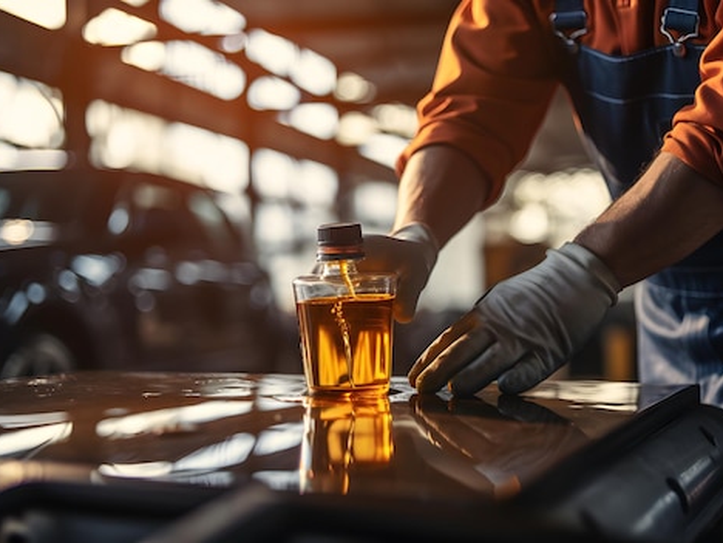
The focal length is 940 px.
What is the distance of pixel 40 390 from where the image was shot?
0.95m

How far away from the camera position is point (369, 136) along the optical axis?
37.7ft

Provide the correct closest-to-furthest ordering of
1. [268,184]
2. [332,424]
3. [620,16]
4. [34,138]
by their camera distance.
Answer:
[332,424]
[620,16]
[34,138]
[268,184]

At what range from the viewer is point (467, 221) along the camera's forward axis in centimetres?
142

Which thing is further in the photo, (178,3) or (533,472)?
(178,3)

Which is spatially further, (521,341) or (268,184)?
(268,184)

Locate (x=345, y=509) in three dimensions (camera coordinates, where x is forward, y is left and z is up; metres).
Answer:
(0.42, 0.01, -0.11)

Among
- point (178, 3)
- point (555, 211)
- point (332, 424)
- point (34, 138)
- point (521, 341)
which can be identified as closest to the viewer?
point (332, 424)

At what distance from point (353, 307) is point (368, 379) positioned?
0.07 metres

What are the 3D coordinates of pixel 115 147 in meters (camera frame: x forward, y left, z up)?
(7.31, 1.93, 0.97)

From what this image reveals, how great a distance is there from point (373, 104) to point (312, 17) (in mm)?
2510

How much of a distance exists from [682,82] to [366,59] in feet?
30.3

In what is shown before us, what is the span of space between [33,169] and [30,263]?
0.61 m

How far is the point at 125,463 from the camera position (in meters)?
0.53

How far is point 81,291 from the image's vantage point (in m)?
3.78

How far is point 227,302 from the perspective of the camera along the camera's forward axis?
496 centimetres

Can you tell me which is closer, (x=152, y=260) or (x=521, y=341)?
(x=521, y=341)

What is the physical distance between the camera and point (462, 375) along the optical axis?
0.89 metres

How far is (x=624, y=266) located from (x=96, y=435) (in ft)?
1.98

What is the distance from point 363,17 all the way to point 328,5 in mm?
439

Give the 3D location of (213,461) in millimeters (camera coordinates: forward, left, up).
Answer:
(538, 85, -110)

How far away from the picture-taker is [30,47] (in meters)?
6.25

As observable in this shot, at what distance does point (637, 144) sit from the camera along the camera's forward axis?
135 centimetres
